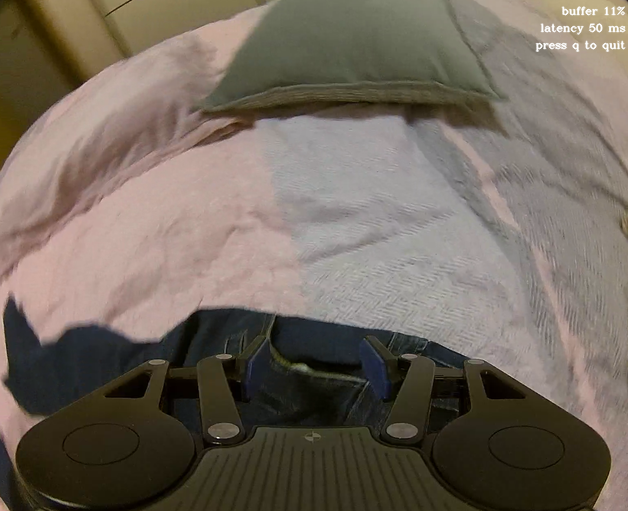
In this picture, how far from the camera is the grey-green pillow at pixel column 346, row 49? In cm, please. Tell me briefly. Roughly 31.8 cm from the viewpoint.
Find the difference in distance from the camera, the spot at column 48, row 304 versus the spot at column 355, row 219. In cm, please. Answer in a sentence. The spot at column 48, row 304 sits 5.3 cm further back.
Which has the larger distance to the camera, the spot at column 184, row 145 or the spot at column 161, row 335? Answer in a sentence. The more distant is the spot at column 184, row 145.
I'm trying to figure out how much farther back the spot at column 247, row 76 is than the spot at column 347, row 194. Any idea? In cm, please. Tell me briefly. Roughly 6.2 cm farther from the camera.
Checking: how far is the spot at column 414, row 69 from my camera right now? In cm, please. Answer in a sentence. It's about 30.7 cm away.
